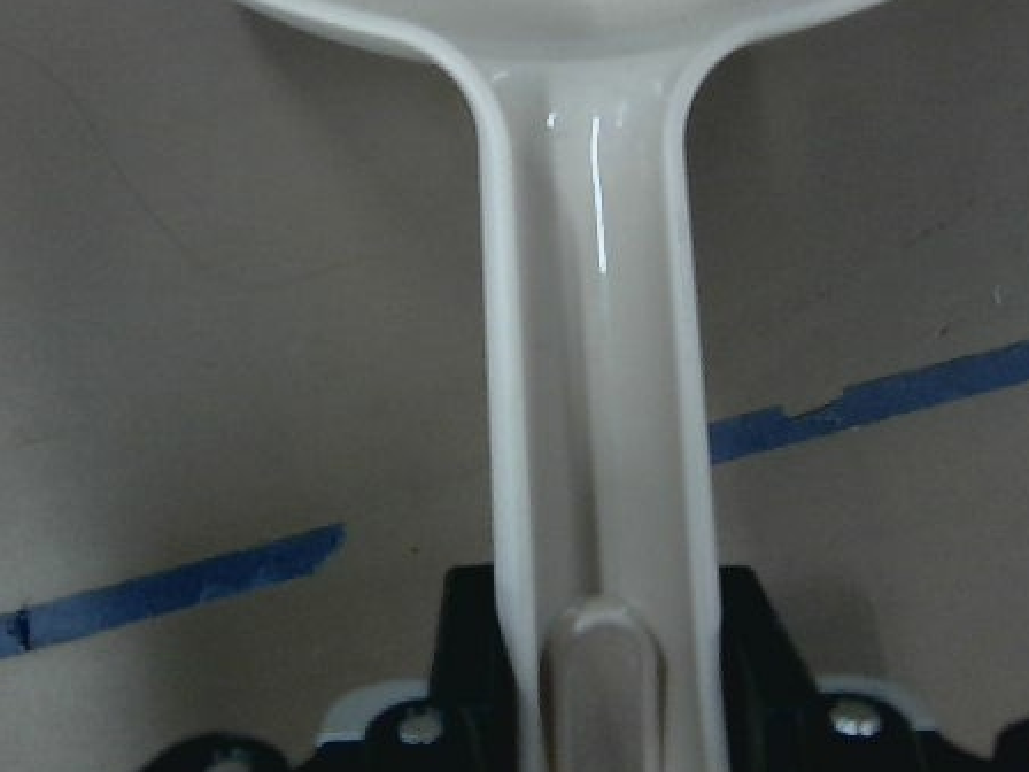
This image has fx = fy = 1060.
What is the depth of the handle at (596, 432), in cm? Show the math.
Actual span ≈ 2.9 cm
Opposite edges: (493, 437), (704, 427)
Span in the image = √((704 − 493)² + (437 − 427)²) = 211 px
Distance from the camera = focal length × actual span ÷ span in the image = 1060 × 2.9 ÷ 211 = 14.6 cm
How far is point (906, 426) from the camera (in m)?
0.27
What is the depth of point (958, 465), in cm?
26.7
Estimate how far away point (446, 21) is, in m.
0.23
